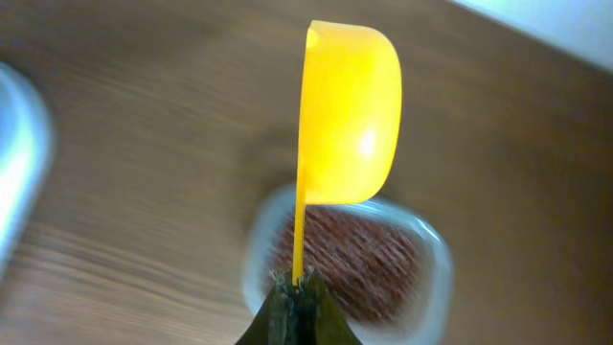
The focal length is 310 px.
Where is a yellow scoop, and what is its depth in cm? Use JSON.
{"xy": [351, 82], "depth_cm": 9.9}
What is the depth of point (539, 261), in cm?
36.8
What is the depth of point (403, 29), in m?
0.374
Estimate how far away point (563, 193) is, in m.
0.389
